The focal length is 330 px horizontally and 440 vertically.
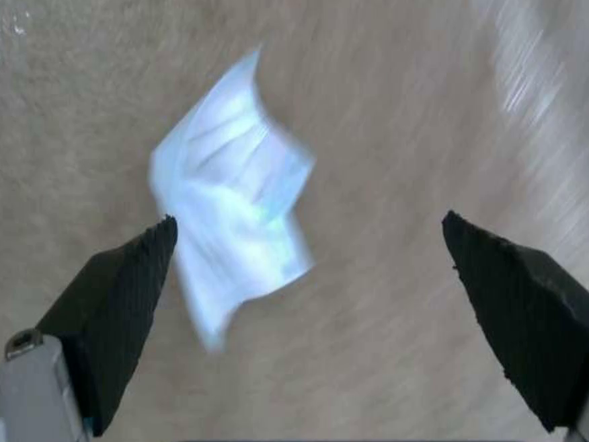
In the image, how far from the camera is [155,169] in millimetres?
224

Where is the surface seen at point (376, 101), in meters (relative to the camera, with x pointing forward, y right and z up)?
(0.250, 0.061, 0.068)

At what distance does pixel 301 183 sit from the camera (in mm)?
241

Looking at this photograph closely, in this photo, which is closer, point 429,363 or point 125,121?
point 125,121

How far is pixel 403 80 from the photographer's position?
0.253 meters

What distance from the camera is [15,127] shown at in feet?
0.690

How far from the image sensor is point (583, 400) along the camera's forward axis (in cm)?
7.4

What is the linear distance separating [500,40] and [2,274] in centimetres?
38.7

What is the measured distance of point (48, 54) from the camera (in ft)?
0.700

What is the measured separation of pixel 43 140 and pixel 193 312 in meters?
0.132

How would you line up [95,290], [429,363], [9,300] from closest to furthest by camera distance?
[95,290], [9,300], [429,363]

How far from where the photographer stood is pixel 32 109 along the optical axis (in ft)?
0.695

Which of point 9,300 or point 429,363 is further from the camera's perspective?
point 429,363

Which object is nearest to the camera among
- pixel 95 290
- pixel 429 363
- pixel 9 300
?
pixel 95 290

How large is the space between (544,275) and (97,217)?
0.240 meters

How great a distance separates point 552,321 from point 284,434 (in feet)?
0.665

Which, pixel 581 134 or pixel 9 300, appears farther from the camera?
pixel 581 134

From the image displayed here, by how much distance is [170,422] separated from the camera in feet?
0.744

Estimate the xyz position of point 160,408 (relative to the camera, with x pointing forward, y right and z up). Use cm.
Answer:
(22.5, -9.5, -10.0)

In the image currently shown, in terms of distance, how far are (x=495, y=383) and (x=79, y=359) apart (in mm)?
299

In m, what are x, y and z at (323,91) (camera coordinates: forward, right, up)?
(0.243, 0.021, 0.072)

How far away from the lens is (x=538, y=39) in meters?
0.271

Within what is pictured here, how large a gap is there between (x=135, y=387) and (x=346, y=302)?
0.158m
